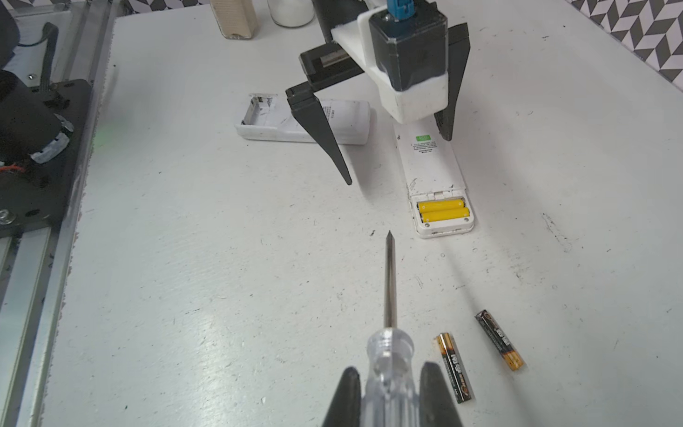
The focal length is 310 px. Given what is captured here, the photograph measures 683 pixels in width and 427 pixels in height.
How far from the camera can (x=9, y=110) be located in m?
0.308

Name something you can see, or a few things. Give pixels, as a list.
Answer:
- clear-handled metal screwdriver (390, 288)

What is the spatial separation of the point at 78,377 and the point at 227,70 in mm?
346

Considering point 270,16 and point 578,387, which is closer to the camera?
point 578,387

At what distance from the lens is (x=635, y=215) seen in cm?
27.1

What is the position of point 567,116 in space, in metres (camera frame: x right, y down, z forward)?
(0.278, -0.112, 0.351)

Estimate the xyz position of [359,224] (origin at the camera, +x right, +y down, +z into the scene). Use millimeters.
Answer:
(19, 10, 290)

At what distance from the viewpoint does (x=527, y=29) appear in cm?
46.6

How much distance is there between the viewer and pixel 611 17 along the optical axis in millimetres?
439

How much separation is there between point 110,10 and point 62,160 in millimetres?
318

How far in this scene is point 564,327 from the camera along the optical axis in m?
0.225

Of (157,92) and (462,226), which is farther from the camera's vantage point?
(157,92)

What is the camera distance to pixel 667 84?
375 millimetres

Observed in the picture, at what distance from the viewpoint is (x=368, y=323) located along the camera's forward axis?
9.51 inches

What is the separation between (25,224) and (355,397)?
0.358 metres

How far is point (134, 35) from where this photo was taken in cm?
49.3

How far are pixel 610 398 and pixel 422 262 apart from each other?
0.156m

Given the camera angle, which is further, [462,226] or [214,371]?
[462,226]
